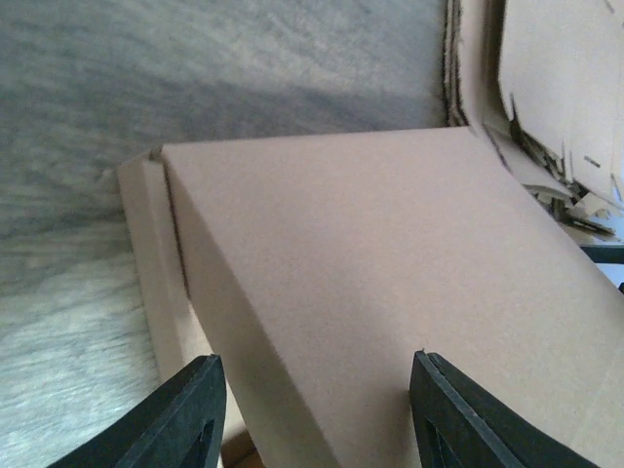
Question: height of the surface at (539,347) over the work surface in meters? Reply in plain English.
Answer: Its height is 0.101m.

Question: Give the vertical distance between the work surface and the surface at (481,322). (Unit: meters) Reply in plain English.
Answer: Its height is 0.088m.

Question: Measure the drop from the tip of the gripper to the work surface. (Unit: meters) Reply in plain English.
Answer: The drop is 0.074m.

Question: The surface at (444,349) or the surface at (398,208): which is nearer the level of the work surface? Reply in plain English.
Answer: The surface at (398,208) is lower.

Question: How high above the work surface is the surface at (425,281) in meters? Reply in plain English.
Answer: It's 0.075m up.

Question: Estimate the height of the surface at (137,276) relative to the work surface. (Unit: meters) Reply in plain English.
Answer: It's 0.000m up.

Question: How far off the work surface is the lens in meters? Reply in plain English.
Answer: The camera is at 0.139m.

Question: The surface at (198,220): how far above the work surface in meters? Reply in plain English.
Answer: It's 0.044m up.

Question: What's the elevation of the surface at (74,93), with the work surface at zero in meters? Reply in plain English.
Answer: It's 0.000m up.

